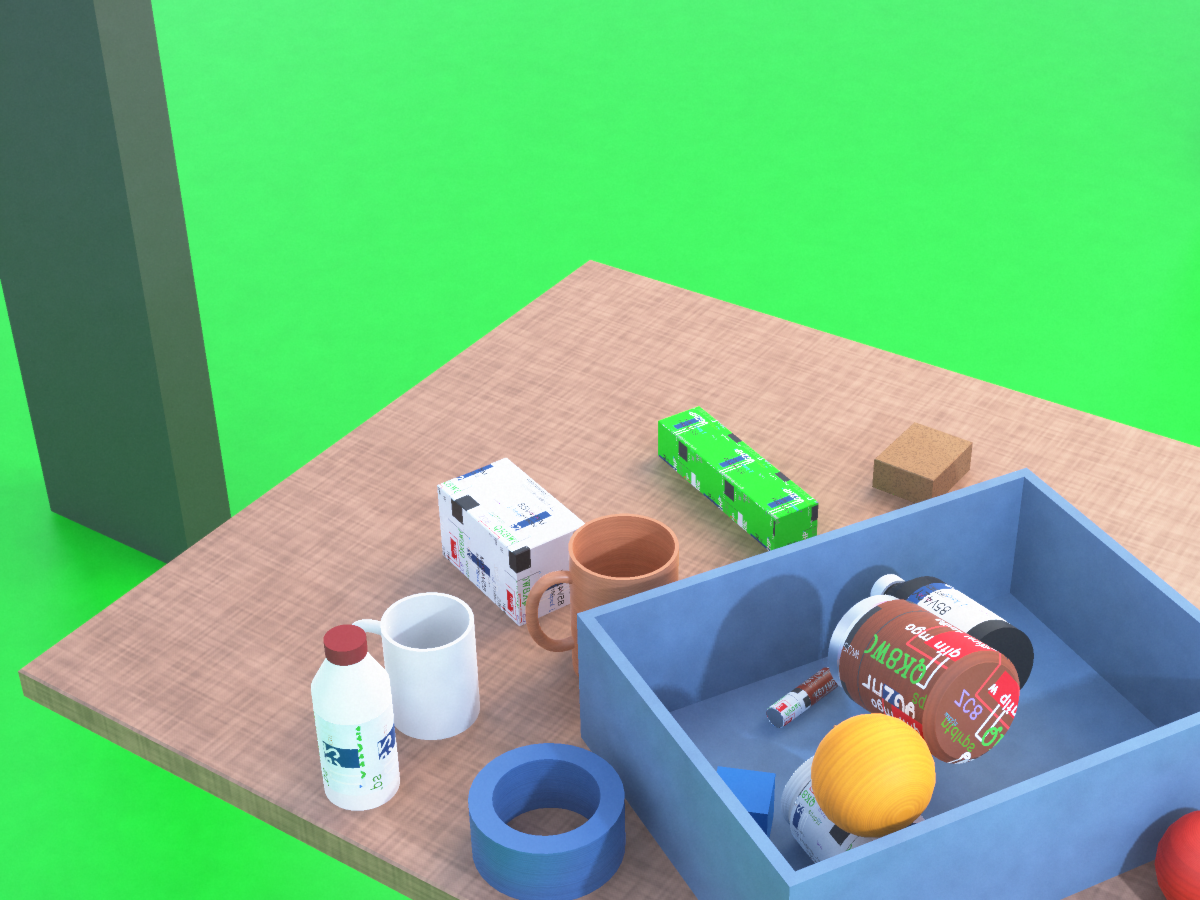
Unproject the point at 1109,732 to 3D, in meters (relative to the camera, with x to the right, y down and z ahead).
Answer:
(0.385, 0.213, 1.469)

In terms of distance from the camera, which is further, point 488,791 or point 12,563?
point 12,563

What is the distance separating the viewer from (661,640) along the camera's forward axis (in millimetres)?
1454

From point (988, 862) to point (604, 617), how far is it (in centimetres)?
32.4

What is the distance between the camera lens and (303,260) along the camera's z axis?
380.9 centimetres

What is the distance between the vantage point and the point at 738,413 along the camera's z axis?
72.87 inches

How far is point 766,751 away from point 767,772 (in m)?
0.078

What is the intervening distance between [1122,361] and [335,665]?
2372mm

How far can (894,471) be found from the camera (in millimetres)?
1721

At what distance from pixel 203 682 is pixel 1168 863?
74.1cm

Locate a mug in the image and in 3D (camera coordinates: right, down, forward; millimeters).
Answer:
(430, 675), at (-126, 168, 1445)

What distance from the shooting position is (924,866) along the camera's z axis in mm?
1243

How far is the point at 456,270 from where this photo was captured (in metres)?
3.763

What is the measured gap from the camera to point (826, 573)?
149.9cm

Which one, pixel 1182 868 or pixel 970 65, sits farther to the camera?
pixel 970 65

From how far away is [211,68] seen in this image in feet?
15.128

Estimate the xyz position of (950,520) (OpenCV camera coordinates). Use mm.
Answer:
(276, 56, 1533)

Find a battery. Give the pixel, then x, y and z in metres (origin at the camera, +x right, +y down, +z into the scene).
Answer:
(801, 698), at (0.154, 0.189, 1.483)

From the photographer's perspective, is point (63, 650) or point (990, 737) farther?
point (63, 650)
